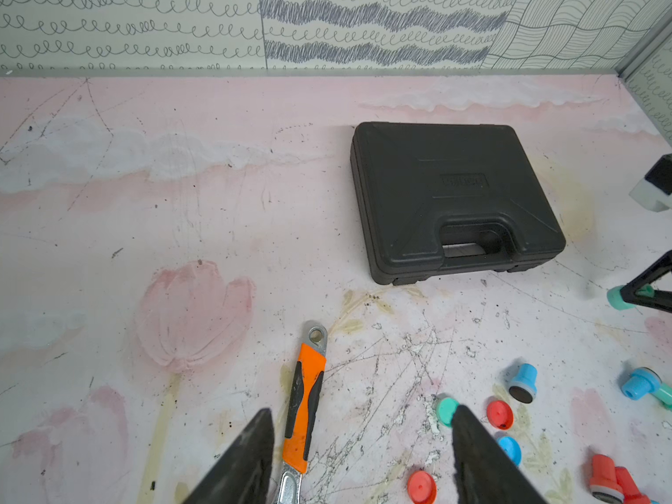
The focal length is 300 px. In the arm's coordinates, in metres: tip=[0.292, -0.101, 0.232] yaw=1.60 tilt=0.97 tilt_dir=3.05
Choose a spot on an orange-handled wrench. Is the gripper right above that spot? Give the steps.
Orange-handled wrench: pixel (303, 411)
Going straight down, the gripper lands at: (324, 425)
Offset right in the picture ≈ -0.022 m
Offset up in the picture ≈ 0.012 m
Picture right, in the arm's axes = (cos(yaw), sin(yaw)) = (cos(1.60), sin(1.60)) = (-0.029, 1.000)
Picture up, in the arm's axes = (-sin(yaw), cos(yaw)) = (-1.000, -0.029)
Move = offset right * picture right + offset up * picture up = -0.022 * (-0.029, 1.000) + 0.012 * (-1.000, -0.029) = (-0.011, -0.022) m
Goal = tip + move = (0.292, -0.101) + (-0.011, -0.022) = (0.281, -0.123) m
Distance to move = sqrt((-0.011)^2 + (-0.022)^2) = 0.025 m
Lined up (within 0.02 m)? 0.025 >= 0.02, so no
